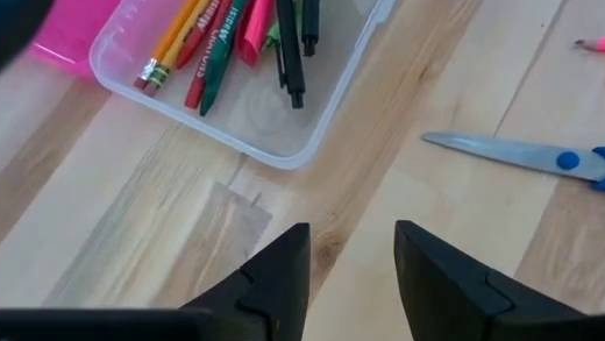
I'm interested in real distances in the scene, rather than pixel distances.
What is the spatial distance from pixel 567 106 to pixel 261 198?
0.622ft

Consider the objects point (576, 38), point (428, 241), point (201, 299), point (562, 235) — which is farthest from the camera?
point (576, 38)

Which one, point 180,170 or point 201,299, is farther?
point 180,170

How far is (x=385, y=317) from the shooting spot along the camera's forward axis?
0.199m

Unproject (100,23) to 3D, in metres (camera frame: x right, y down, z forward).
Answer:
(-0.132, -0.096, 0.253)

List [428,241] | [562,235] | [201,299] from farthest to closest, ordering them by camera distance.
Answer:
[562,235] → [428,241] → [201,299]

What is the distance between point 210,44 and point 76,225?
132 millimetres

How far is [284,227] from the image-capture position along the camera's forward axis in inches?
8.46

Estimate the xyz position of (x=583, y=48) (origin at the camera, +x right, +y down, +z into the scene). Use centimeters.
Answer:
(17.4, -7.6, 22.3)

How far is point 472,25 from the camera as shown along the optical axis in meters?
0.234

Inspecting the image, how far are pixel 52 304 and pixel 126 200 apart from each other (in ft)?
0.227

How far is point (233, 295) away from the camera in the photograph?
0.065 metres

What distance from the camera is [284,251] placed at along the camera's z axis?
8.4cm

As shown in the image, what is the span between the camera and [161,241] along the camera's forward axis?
219mm

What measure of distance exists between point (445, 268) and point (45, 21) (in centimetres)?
29.3

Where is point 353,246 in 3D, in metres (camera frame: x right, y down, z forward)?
(0.028, 0.042, 0.209)

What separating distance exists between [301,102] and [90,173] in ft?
0.443

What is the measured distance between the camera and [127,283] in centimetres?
21.5

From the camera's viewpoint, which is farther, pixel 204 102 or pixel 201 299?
pixel 204 102

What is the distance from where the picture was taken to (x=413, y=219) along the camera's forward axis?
209mm

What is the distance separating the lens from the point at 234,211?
0.720 ft

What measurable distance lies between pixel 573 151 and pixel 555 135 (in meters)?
0.014

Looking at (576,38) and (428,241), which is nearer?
(428,241)
